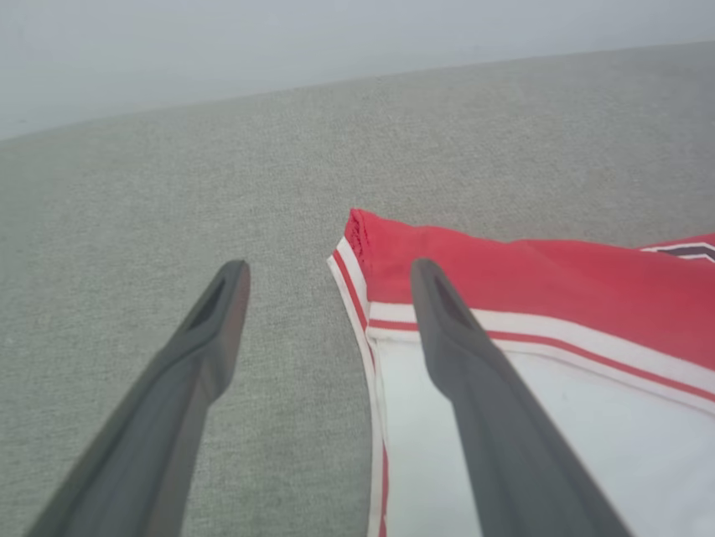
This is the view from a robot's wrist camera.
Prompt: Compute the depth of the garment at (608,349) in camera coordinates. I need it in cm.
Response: That's 18.8 cm.

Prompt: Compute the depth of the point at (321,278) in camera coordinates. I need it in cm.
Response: That's 23.6 cm.

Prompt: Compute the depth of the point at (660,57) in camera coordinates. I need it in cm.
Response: That's 40.3 cm.

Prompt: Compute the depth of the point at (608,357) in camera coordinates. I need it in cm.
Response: That's 18.7 cm.

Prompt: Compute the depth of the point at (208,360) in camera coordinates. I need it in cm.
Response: That's 8.0 cm.

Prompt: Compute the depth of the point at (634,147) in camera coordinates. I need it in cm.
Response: That's 29.8 cm.

